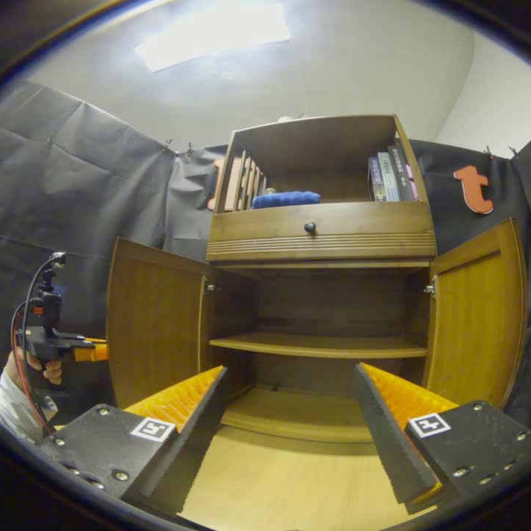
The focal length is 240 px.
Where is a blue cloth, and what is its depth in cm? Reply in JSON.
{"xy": [285, 198], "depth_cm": 63.6}
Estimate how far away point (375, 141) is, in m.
0.80
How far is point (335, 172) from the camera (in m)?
1.05
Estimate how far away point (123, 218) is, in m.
0.77
